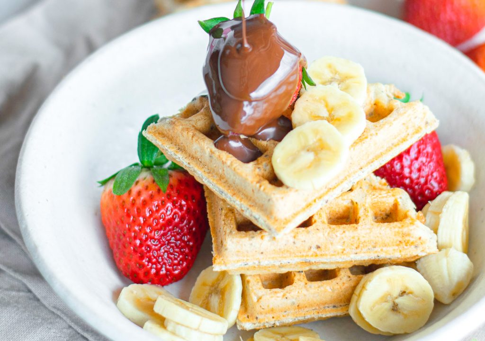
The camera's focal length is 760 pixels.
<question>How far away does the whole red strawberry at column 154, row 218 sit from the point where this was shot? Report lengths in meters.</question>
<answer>Roughly 0.299 m.</answer>
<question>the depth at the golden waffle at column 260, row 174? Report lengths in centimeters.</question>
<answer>Somewhere near 26.5 cm.</answer>
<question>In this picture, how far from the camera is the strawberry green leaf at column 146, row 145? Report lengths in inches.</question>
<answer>I'd estimate 12.2 in.</answer>
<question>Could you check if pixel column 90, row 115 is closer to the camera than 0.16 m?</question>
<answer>No</answer>
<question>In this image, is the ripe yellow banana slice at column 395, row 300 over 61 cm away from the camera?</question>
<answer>No</answer>
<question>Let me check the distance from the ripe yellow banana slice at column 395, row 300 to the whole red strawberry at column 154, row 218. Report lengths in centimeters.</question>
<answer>Straight line: 9.7 cm.</answer>
